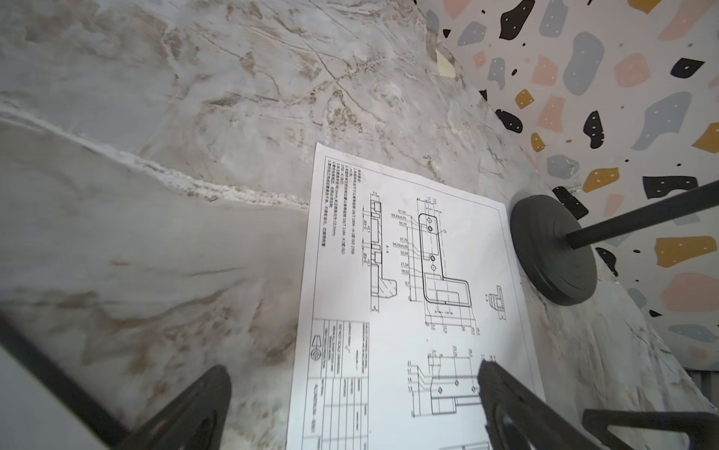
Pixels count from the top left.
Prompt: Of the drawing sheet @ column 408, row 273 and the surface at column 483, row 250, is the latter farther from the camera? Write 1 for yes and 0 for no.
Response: 1

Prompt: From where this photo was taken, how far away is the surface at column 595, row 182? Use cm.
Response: 33.9 cm

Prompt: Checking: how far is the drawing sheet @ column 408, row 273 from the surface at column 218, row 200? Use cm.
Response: 14.0 cm

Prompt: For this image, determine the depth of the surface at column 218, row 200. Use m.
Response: 0.155 m

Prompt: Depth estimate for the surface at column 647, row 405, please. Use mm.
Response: 263 mm

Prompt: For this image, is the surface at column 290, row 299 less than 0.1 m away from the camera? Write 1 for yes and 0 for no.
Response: 0

